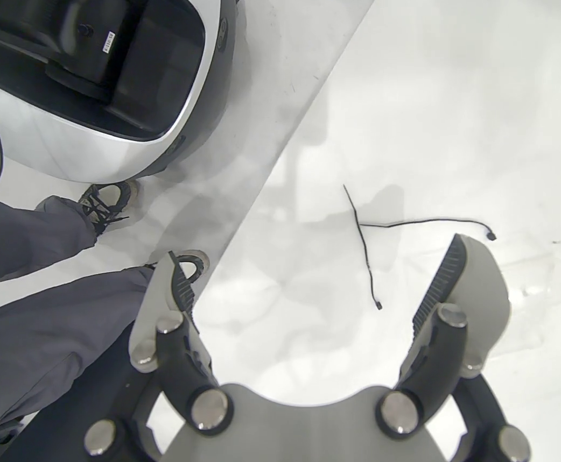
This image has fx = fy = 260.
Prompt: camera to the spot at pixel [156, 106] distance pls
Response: approx. 54.2 cm

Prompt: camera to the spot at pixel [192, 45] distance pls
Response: approx. 48.9 cm

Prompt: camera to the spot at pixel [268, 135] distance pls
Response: approx. 79.8 cm

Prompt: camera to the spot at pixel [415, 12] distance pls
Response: approx. 12.5 cm

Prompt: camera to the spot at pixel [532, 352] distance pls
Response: approx. 19.5 cm

